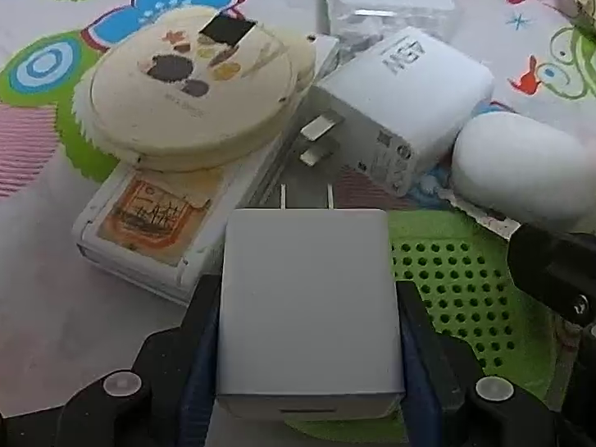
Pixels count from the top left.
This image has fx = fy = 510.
Operator: If tape were laid horizontally from the left edge of the picture, which would it reach only using more tape, the white plug charger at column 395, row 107 or the round beige compact?
Robot: the white plug charger
Operator: If this photo were printed across a two-page spread, which page would the round beige compact be on, left or right?
Robot: left
Operator: Starting at the middle of the photo, does the path to the white plug charger head away from or towards the right border?
Robot: towards
